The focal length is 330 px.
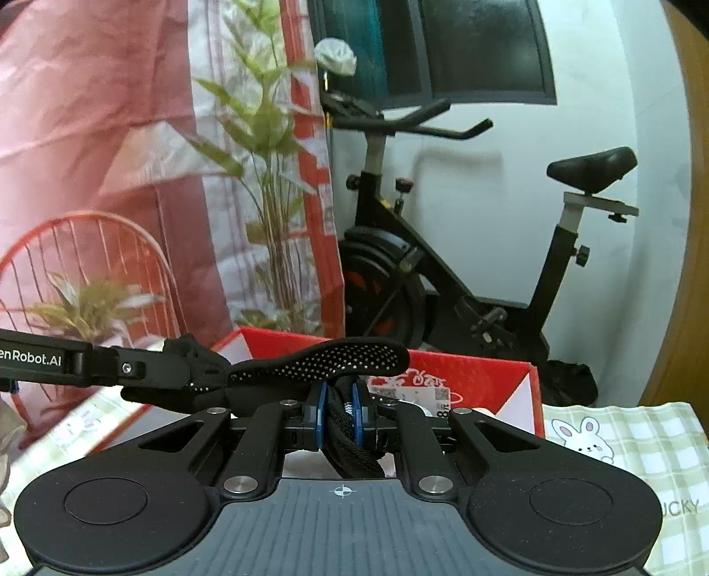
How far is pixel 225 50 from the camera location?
1.762 ft

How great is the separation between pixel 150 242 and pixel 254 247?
255 mm

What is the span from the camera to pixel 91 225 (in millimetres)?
447

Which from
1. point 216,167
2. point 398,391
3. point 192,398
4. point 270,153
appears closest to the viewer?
point 192,398

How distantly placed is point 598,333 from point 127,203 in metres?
1.362

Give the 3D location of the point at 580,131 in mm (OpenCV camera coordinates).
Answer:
(730, -541, 691)

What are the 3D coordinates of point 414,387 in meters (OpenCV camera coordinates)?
(0.069, 0.071, 0.292)

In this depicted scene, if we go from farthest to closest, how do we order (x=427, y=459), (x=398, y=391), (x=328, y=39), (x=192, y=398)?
1. (x=328, y=39)
2. (x=398, y=391)
3. (x=192, y=398)
4. (x=427, y=459)

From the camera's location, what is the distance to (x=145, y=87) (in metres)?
0.442

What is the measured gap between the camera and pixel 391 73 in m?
1.138

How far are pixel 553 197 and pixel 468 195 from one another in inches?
11.77

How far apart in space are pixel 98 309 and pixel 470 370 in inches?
23.54

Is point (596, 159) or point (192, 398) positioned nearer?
point (192, 398)

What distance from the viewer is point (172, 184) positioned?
1.823 feet

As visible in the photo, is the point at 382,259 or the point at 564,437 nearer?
the point at 564,437

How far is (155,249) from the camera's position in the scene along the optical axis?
563 millimetres

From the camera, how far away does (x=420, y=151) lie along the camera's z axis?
106.4cm

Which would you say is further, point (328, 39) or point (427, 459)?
point (328, 39)

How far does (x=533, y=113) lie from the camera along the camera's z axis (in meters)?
0.767

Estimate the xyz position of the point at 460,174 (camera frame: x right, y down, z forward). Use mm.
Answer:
(413, -459, 1006)

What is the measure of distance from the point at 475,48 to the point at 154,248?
123.8cm

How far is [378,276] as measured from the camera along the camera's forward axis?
1.019 meters

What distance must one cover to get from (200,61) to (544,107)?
0.960 meters
